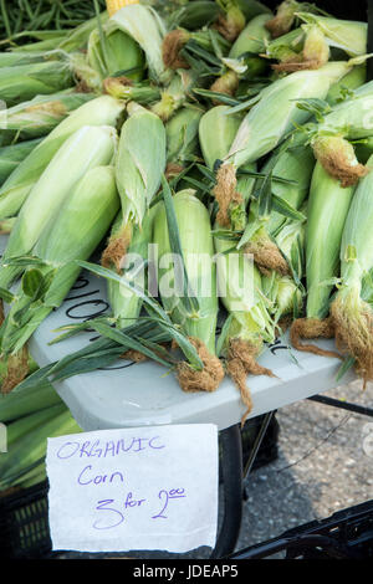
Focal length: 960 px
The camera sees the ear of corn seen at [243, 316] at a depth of 1.167 m.
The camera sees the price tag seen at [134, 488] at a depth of 1.045 m.
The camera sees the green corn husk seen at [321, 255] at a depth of 1.232 m.
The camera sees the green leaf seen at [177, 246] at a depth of 1.187 m.
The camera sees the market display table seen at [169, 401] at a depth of 1.085 m.
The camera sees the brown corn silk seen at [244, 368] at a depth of 1.119 m.
